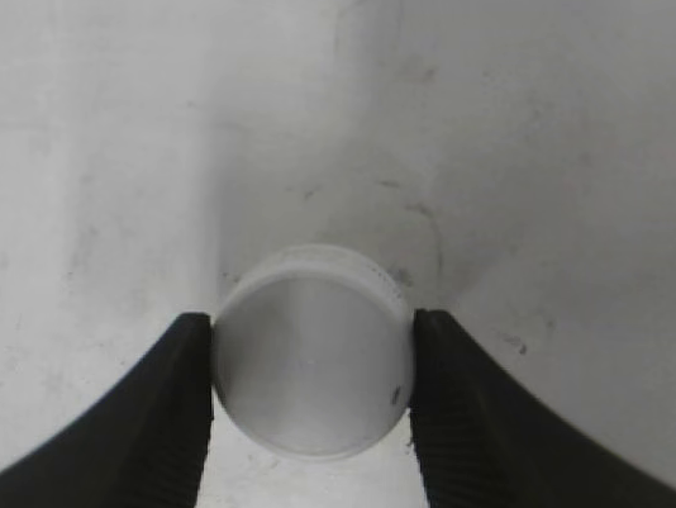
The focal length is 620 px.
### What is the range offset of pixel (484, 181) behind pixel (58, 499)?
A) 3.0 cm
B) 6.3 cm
B) 6.3 cm

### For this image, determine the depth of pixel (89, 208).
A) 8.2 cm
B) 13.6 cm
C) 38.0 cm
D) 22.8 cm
B) 13.6 cm

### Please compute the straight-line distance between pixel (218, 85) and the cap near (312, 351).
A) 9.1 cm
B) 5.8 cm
B) 5.8 cm

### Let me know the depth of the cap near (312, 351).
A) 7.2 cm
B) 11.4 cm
B) 11.4 cm

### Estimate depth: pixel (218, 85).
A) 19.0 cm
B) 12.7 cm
B) 12.7 cm

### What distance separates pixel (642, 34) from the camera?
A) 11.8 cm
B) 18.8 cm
A) 11.8 cm

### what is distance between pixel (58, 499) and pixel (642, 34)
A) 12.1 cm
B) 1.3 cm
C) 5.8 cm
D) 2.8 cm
A) 12.1 cm

